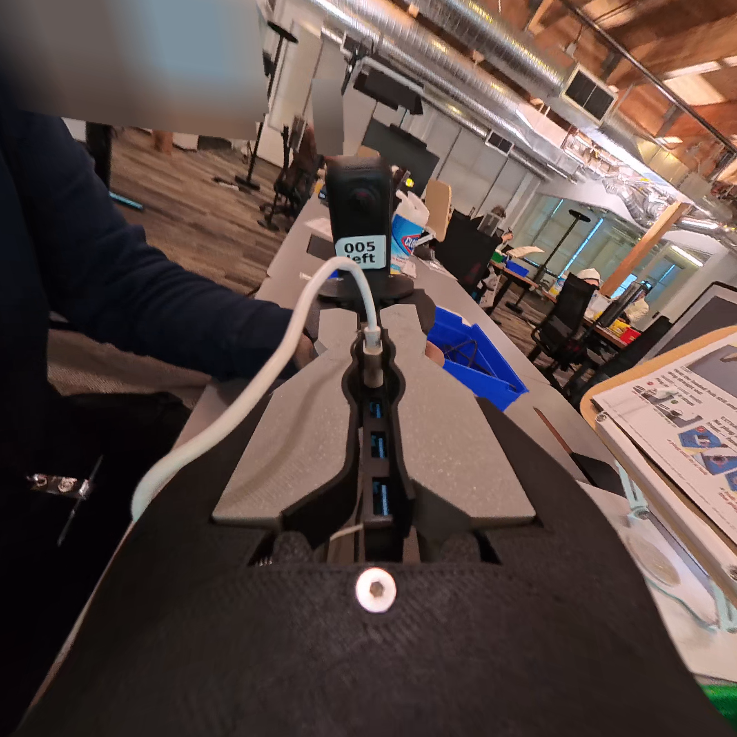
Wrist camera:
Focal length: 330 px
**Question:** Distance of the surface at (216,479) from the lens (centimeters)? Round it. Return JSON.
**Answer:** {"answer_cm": 7}

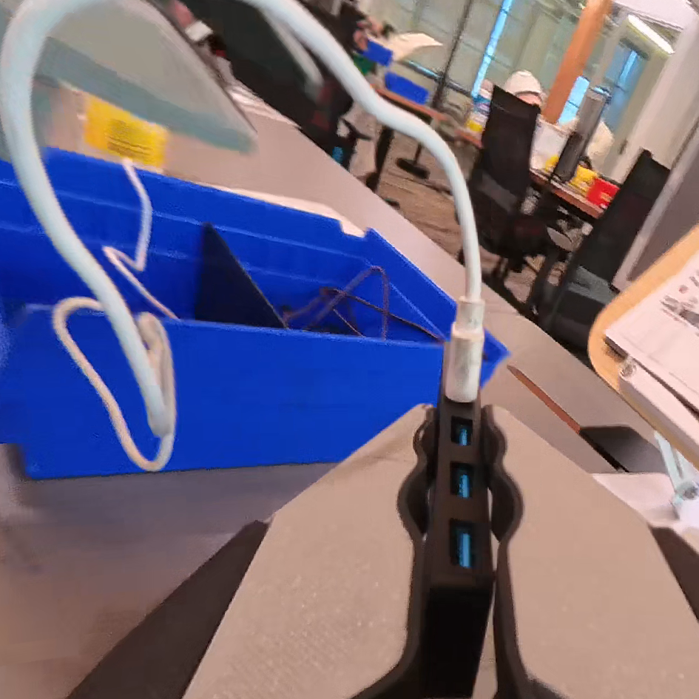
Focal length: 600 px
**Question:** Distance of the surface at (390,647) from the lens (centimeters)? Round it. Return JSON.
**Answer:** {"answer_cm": 7}

